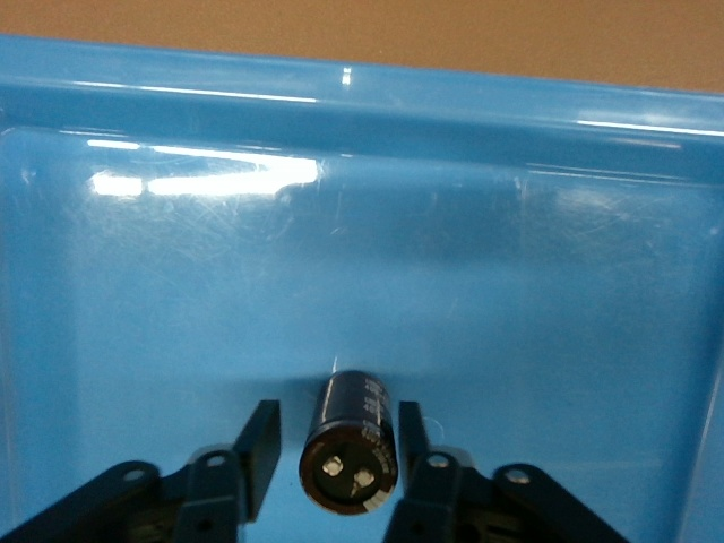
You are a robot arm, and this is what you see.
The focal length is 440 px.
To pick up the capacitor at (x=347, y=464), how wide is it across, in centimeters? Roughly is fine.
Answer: 3 cm
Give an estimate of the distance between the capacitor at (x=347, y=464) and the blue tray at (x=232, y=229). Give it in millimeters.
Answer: 93 mm
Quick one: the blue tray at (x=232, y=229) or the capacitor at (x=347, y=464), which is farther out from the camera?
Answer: the blue tray
